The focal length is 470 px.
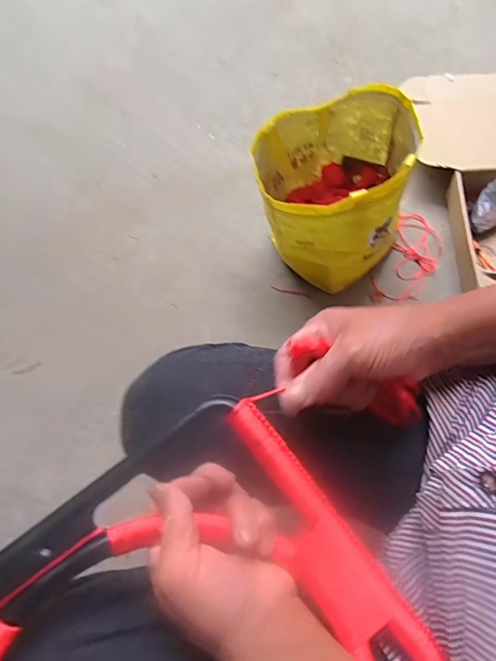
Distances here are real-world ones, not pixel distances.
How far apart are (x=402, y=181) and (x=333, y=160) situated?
0.829ft

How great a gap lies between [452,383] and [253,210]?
62.0cm

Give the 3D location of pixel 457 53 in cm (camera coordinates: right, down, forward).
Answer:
(48.8, -64.8, 101.8)

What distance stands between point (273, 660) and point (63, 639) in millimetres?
145

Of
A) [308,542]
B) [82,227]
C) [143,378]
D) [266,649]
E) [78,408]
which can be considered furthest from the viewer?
[82,227]

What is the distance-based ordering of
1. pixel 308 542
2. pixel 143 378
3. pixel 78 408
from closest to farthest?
pixel 308 542, pixel 143 378, pixel 78 408

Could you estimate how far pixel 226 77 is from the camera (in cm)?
100.2

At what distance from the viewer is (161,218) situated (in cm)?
94.2

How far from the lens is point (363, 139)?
0.800m

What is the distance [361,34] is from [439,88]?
23.5 centimetres

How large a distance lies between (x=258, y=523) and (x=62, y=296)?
0.733 meters

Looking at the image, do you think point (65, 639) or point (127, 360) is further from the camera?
point (127, 360)

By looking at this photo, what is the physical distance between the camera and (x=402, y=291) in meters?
0.843

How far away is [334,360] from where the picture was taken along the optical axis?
1.103 ft

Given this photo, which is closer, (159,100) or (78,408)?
(78,408)

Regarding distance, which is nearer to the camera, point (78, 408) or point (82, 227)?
point (78, 408)

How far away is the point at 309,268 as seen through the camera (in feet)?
2.692

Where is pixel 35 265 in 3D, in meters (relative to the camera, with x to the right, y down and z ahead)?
(-0.403, -0.130, 0.971)

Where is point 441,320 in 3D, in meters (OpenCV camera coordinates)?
(0.149, -0.008, 0.343)

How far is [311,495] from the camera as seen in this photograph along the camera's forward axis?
341mm

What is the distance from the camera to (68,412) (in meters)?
0.844

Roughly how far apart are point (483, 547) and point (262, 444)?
0.179 m

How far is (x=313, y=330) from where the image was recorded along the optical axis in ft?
1.183
